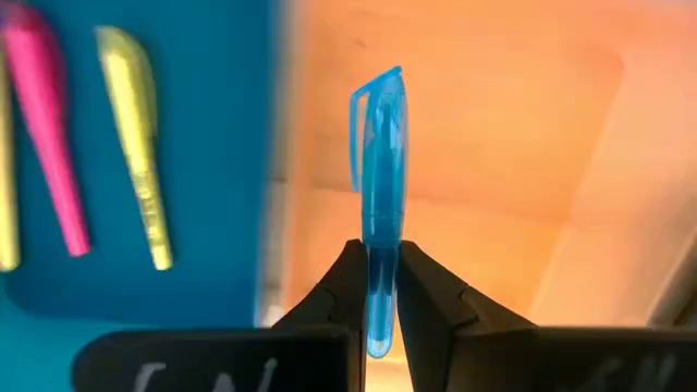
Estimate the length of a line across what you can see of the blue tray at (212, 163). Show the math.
Physical size ≈ 14.3 cm
Edges: (17, 188), (264, 202)
Size in pixels = √((264 - 17)² + (202 - 188)²) = 247 px
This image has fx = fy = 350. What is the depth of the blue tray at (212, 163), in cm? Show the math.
Depth = focal length · physical size / size in pixels = 350 · 14.3 / 247 = 20.3 cm
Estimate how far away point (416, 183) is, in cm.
21.5
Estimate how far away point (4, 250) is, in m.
0.211
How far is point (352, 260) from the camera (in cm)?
9.0
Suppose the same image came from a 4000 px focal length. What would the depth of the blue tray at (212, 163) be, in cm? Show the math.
Depth = focal length · physical size / size in pixels = 4000 · 14.3 / 247 = 231.6 cm
